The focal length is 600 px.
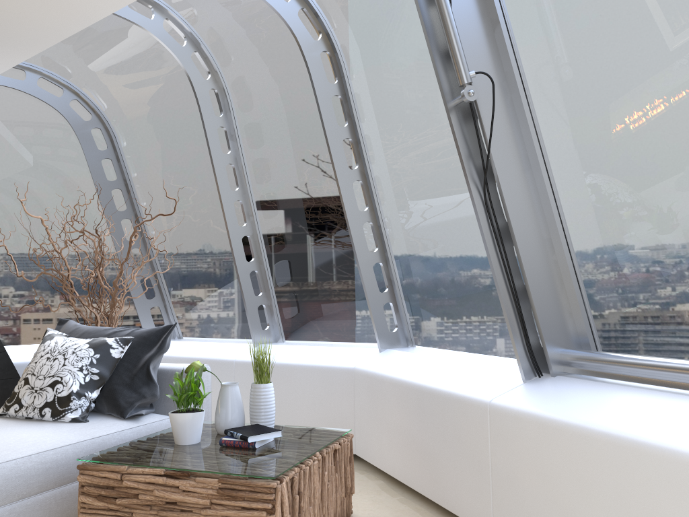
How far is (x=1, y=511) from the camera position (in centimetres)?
258

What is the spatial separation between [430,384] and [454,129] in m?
1.31

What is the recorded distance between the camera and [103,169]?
5676 mm

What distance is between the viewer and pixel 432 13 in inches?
103

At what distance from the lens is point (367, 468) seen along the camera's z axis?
3.83m

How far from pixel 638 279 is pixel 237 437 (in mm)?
1844

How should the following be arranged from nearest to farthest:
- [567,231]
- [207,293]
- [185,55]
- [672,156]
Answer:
1. [672,156]
2. [567,231]
3. [185,55]
4. [207,293]

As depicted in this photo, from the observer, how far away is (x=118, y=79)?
17.2ft

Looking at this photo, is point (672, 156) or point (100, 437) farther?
point (100, 437)

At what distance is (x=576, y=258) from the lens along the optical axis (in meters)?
2.62

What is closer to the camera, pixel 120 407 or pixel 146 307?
pixel 120 407

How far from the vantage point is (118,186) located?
18.8 ft

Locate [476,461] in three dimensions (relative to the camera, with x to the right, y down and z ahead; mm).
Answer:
(594, 911, 2679)

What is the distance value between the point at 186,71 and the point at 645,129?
3.39 metres

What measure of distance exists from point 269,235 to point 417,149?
1780mm

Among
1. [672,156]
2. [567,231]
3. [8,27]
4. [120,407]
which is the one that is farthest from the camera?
[8,27]

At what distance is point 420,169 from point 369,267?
0.88m

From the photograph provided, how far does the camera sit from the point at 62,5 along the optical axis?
11.9ft

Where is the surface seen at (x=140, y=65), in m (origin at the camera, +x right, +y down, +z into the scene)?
(-1.71, -1.62, 5.00)

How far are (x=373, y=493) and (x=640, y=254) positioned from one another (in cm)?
195

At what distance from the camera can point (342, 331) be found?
4.73 m

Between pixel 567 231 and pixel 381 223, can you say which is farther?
pixel 381 223

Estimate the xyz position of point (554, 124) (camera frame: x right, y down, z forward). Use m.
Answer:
(0.89, -0.57, 2.53)
